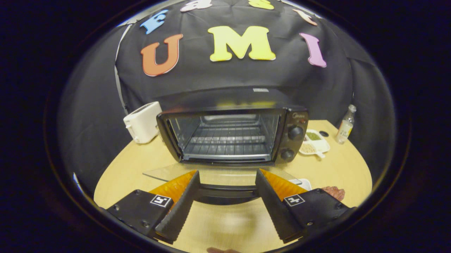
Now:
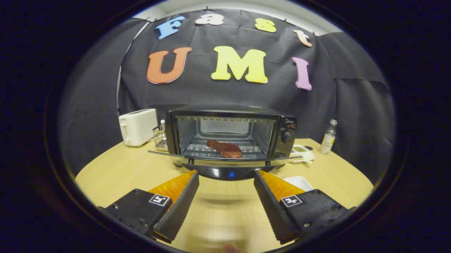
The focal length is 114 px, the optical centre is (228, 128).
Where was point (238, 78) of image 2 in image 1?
[241, 56]
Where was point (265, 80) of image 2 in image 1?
[273, 57]
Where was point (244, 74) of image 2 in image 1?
[247, 52]
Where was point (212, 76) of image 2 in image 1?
[212, 58]
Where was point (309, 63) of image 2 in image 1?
[320, 39]
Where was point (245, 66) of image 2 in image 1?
[246, 44]
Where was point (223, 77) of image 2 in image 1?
[224, 57]
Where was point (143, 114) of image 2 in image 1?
[145, 111]
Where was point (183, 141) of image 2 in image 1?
[182, 139]
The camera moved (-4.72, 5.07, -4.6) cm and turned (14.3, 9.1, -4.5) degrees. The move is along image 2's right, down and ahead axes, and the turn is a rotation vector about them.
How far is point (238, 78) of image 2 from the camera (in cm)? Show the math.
Match in image 1: (241, 56)
Lens distortion: too large to triangulate
Depth by eye ≈ 61.1 cm
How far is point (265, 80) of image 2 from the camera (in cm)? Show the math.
Match in image 1: (273, 57)
Lens distortion: too large to triangulate
Depth by eye ≈ 62.6 cm
